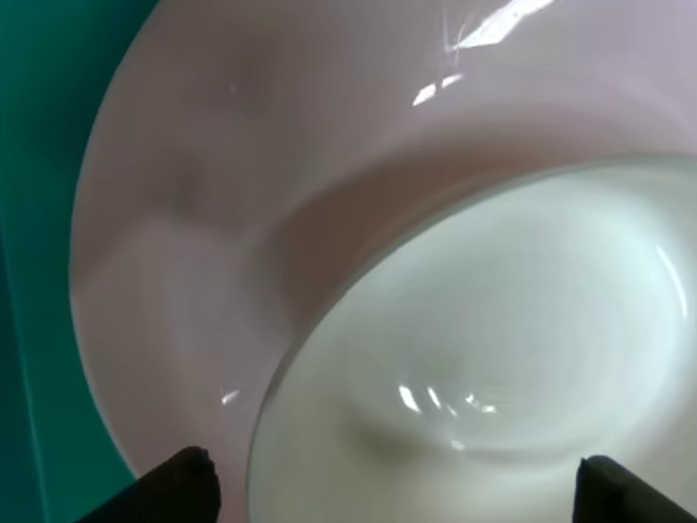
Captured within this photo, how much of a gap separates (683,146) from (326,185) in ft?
0.268

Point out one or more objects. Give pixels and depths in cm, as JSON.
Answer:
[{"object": "plate", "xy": [271, 148], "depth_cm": 12.3}, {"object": "bowl", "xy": [592, 363], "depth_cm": 14.2}]

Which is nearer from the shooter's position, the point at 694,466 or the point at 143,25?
the point at 143,25

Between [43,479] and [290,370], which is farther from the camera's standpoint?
[43,479]

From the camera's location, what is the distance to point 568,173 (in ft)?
0.410

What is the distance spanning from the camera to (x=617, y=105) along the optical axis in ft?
0.404

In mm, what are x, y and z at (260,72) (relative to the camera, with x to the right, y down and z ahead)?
(-17, -37, 117)

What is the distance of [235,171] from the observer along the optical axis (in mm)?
124

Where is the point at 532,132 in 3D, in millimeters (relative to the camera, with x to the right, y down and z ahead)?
(41, -28, 125)

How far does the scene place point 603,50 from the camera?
11.8 cm

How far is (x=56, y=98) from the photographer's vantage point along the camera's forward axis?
12.6 cm

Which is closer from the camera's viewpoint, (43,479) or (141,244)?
(141,244)

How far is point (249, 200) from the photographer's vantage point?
0.127 metres

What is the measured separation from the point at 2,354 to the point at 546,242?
131mm

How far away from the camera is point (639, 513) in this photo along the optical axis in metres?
0.069

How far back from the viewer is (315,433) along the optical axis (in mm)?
137

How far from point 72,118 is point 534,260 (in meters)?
0.106

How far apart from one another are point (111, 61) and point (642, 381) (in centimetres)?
14.6
